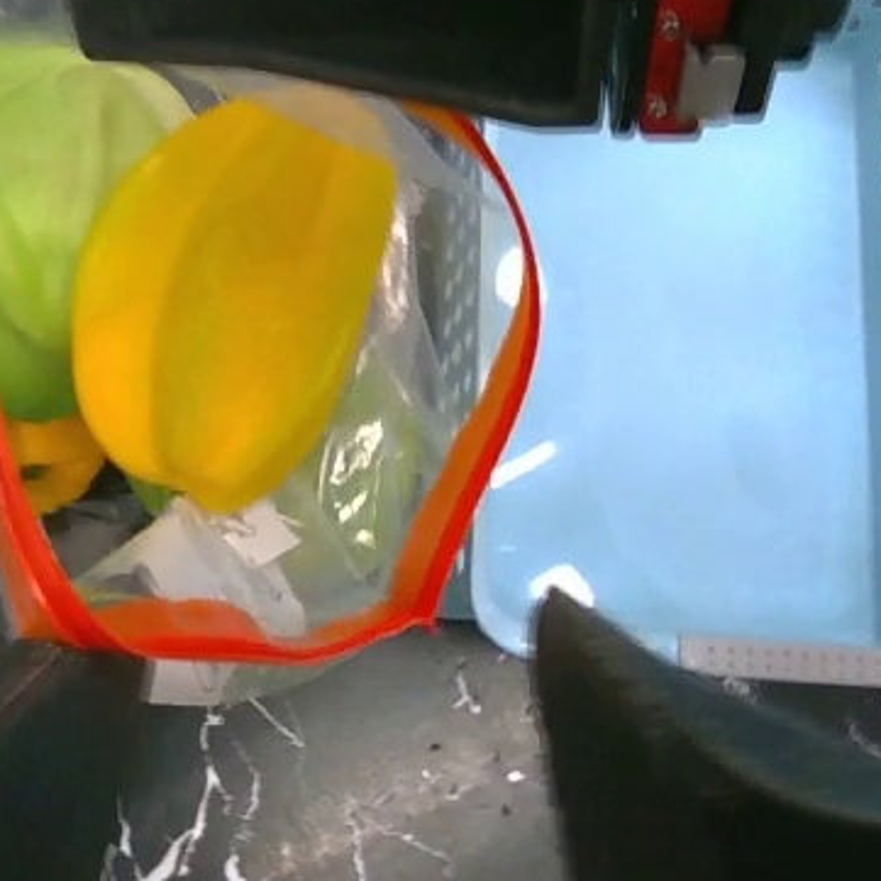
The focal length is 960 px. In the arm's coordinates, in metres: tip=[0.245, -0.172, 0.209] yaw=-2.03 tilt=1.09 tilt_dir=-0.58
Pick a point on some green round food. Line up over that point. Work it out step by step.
Green round food: pixel (40, 128)
Spot straight below the gripper: (226, 640)
Error right in the image ~ -0.055 m
Error up in the image ~ 0.105 m
Image right, in the arm's axes = (cos(yaw), sin(yaw)) = (cos(-2.03), sin(-2.03)) = (-0.443, -0.896)
Image up, in the arm's axes = (-sin(yaw), cos(yaw)) = (0.896, -0.443)
Move = error right * image right + error up * image up = -0.055 * (-0.443, -0.896) + 0.105 * (0.896, -0.443) = (0.118, 0.003) m
Target = tip + move = (0.245, -0.172) + (0.118, 0.003) = (0.363, -0.169) m
Distance to move = sqrt(0.118**2 + 0.003**2) = 0.118 m
Already lined up (within 0.02 m)? 0.118 >= 0.02, so no
